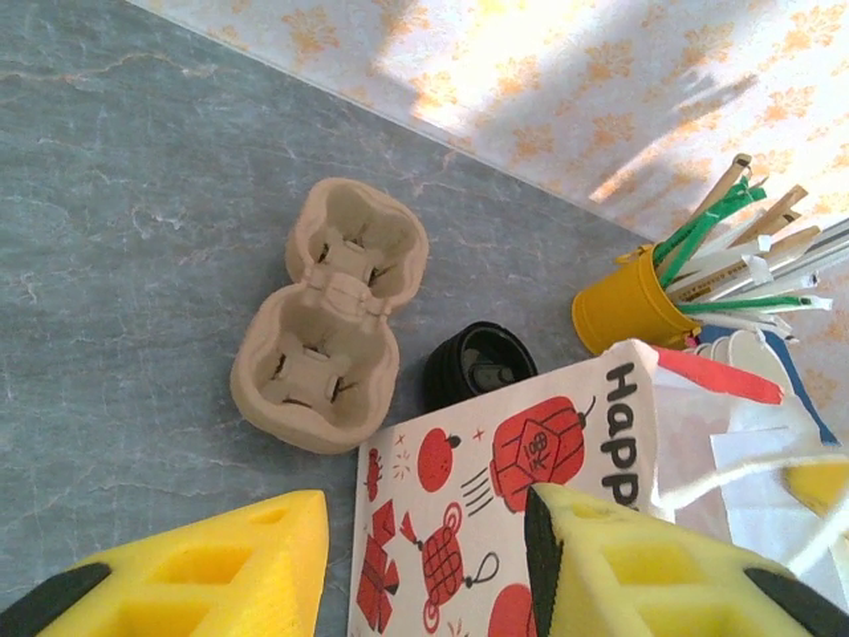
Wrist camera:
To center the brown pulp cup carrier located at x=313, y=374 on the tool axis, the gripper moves 0.083 m to the left and 0.133 m down.
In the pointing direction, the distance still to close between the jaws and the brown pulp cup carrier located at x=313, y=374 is 0.260 m.
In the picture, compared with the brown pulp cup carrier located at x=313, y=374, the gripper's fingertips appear lower.
